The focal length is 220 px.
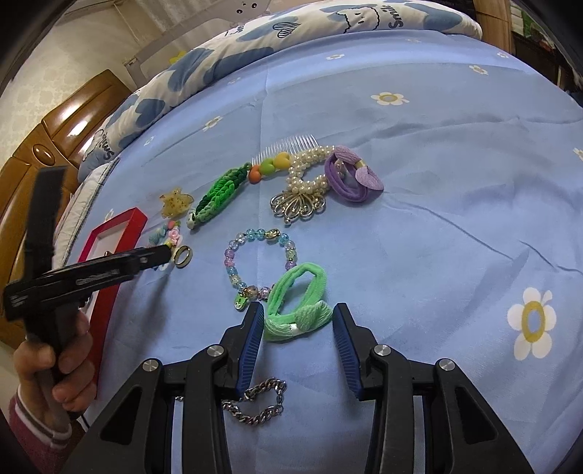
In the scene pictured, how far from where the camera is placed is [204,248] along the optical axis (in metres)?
0.20

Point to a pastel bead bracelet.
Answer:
[254,255]

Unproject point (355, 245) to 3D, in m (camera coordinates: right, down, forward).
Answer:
(0.040, -0.003, 0.150)

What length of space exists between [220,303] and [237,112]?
360 millimetres

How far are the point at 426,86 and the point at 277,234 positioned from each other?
318mm

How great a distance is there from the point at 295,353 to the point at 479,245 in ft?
0.46

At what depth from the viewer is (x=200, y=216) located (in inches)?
8.39

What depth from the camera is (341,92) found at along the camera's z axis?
27.4 centimetres

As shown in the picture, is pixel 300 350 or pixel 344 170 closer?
pixel 300 350

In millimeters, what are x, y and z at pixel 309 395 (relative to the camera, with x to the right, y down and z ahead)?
(8, 82, 107)

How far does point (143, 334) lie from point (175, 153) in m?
0.35

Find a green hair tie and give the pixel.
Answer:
(297,298)

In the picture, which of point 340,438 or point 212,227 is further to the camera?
point 212,227

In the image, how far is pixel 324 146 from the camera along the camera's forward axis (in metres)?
0.22

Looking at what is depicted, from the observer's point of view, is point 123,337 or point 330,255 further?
point 123,337

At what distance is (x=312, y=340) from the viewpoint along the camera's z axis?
12.5 centimetres

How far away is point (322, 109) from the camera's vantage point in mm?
260

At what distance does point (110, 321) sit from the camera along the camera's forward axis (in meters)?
0.20

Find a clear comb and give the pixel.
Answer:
(286, 145)

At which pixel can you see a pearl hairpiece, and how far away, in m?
(302, 185), 0.188 m

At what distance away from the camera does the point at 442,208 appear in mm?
138

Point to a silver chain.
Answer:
[254,403]

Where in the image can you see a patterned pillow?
(254, 32)
